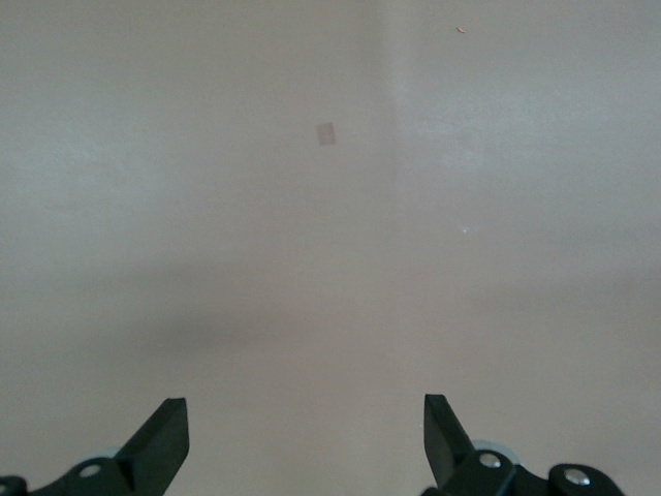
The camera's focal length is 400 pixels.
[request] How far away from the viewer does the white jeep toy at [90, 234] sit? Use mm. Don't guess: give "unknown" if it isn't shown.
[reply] unknown
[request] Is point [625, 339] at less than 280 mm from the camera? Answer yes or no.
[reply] No
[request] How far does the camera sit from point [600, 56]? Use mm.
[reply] 555 mm
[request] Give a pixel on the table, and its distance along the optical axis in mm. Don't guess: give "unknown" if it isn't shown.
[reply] [307, 439], 635 mm
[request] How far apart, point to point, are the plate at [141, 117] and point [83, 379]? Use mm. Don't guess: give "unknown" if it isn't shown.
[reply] unknown
